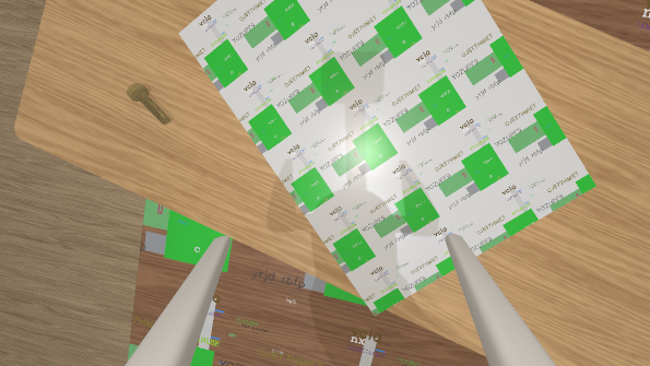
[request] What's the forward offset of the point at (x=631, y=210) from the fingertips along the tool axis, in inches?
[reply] Approx. 3.1 in
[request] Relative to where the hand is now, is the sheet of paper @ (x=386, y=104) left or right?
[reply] Right
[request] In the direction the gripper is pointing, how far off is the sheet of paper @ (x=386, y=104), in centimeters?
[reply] Approx. 14.3 cm
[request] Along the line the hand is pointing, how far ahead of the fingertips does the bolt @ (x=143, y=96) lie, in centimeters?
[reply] Approx. 15.4 cm
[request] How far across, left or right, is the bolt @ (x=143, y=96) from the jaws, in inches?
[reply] Left: 6.4 in
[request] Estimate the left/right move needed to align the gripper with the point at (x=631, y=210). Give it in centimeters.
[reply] Right: 23.4 cm
